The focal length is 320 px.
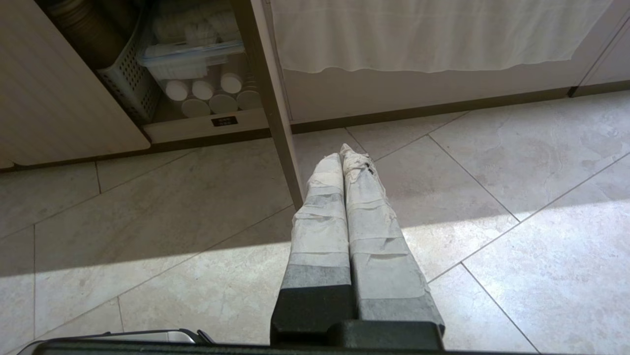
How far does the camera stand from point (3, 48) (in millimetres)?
653

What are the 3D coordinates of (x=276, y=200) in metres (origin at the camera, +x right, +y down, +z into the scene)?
(-0.108, 0.062, 0.863)

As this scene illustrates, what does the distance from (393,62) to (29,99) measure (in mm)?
896

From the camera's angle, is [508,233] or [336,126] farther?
[336,126]

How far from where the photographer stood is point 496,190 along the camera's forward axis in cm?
82.4

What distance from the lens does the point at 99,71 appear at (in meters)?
0.792

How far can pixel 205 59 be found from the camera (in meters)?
0.768

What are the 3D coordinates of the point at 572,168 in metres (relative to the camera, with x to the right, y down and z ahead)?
(0.695, -0.025, 0.846)

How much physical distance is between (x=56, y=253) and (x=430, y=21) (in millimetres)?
1106

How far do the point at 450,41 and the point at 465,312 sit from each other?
2.026ft

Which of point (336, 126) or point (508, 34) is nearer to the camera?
point (508, 34)

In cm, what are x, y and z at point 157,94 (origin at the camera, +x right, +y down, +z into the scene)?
(-50.3, -26.3, 99.5)

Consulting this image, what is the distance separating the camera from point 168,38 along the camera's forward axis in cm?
85.2

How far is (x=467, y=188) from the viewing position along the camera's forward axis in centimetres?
83.5

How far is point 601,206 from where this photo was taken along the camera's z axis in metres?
0.774

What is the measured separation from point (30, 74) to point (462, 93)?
3.606 feet

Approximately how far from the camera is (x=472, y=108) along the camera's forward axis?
3.219 feet

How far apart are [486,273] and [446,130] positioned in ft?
1.433

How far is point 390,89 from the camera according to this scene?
88.8 cm

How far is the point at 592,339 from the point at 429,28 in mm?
723
